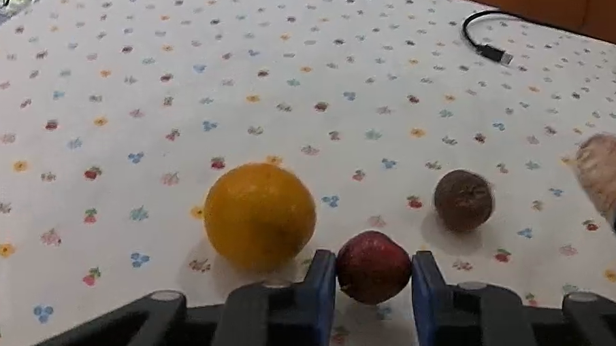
Prompt: If you average the pixel positions of the brown fruit at <463, 200> and the orange at <257, 217>, is the result to the left or right of the orange at <257, 217>?
Response: right

Prompt: In a pixel editor, which arrow, right or left, would you hold to drag a marker placed on the small red fruit at <372, 266> over to the orange at <257, 217>?
Response: left

